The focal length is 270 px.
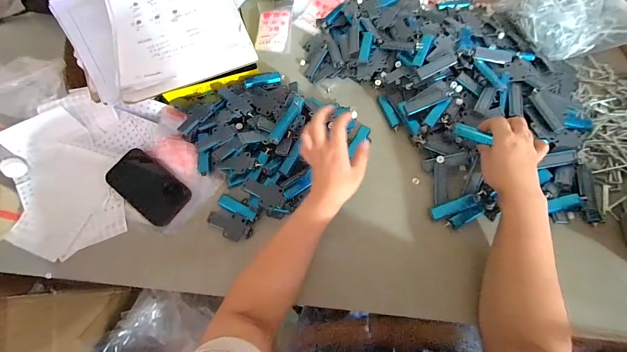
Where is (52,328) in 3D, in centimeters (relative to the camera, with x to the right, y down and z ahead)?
(-52.3, 30.6, 54.9)

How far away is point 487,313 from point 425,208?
0.555 feet

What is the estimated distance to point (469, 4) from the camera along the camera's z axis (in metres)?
0.636

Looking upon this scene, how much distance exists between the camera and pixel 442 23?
0.580m

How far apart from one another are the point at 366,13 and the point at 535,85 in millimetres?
366

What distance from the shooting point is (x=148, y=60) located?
1.513ft

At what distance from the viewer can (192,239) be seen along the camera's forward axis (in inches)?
18.32

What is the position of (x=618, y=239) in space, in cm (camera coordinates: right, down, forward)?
(47.8, 10.0, 43.0)

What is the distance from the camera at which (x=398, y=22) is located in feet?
1.962

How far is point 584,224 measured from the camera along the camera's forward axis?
1.444 feet

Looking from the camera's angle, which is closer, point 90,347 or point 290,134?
point 290,134

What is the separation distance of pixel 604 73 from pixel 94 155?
99.8 centimetres

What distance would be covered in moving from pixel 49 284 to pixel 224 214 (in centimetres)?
43.4

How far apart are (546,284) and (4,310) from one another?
2.776 feet

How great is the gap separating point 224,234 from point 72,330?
17.68 inches

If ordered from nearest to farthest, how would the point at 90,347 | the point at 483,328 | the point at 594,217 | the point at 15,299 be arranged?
the point at 483,328 → the point at 594,217 → the point at 15,299 → the point at 90,347

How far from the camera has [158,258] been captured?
1.491 ft

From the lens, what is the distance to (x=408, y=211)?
1.557 feet

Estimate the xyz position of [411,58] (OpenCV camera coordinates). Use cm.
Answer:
(18.9, -22.6, 52.6)

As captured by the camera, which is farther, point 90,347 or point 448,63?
point 90,347

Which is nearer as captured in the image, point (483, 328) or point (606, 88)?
point (483, 328)

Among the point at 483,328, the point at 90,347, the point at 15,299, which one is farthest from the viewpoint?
the point at 90,347

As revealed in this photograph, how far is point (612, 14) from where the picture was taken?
0.521 m
